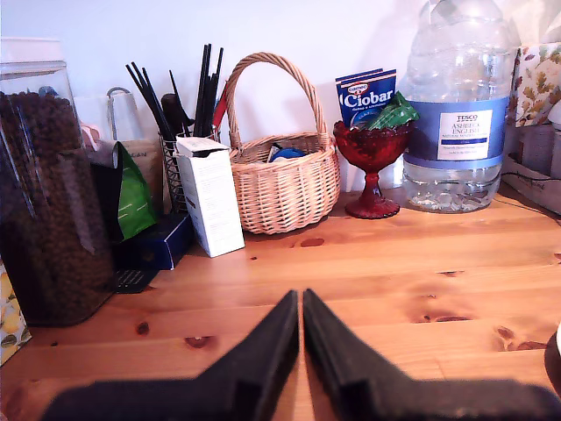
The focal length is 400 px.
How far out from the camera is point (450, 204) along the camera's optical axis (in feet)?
2.13

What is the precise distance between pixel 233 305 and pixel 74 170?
225 millimetres

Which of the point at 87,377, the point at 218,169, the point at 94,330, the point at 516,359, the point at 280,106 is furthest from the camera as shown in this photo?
the point at 280,106

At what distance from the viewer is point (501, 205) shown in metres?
0.66

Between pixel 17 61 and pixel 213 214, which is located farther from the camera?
pixel 213 214

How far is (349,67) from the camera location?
26.84 inches

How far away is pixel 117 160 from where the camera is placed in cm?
48.1

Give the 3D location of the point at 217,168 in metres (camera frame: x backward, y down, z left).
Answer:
(-0.520, -0.065, 0.095)

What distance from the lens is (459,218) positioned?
0.63 metres

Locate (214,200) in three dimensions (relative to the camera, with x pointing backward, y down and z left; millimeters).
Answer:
(-534, -24, 102)

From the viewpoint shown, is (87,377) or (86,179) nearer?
(87,377)

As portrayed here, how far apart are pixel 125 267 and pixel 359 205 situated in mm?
379

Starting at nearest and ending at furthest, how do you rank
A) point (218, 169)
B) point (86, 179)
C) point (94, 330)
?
point (86, 179) < point (94, 330) < point (218, 169)

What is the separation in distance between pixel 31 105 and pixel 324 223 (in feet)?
1.46

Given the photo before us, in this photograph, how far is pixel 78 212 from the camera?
0.42 m

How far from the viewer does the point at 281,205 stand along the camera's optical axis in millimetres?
576

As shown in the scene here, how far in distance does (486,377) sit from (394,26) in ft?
1.81

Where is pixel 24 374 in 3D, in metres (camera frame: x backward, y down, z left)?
(-0.397, 0.156, 0.266)

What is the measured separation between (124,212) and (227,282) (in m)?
0.16

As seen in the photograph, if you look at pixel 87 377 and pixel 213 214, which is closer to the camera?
pixel 87 377

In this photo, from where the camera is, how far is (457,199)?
639 millimetres

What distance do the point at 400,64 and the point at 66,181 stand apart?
543 mm

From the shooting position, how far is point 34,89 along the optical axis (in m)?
0.36
